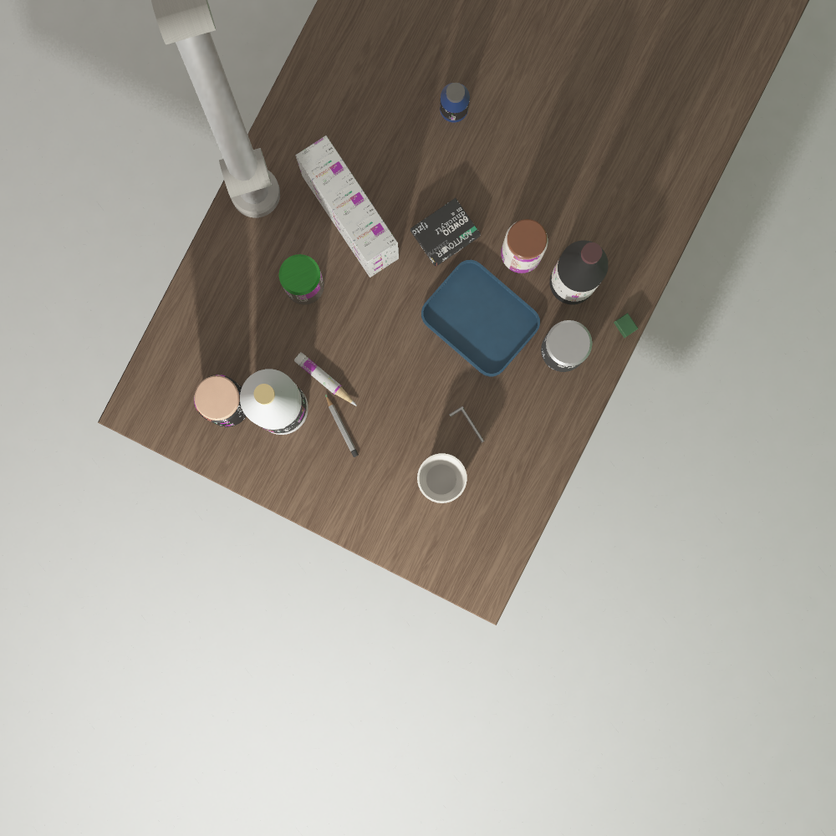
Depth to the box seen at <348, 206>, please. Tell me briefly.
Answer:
Depth: 2.52 m.
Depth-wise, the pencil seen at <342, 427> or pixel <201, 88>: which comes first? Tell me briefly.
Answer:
Pixel <201, 88>.
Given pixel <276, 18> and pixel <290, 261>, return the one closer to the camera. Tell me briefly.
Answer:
Pixel <290, 261> is closer.
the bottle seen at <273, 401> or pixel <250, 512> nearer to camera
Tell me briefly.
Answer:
That would be the bottle seen at <273, 401>.
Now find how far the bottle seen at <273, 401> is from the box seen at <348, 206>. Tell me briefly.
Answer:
I'd say 0.36 m.
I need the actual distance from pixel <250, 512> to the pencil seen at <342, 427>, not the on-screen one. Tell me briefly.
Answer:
Around 0.66 m.
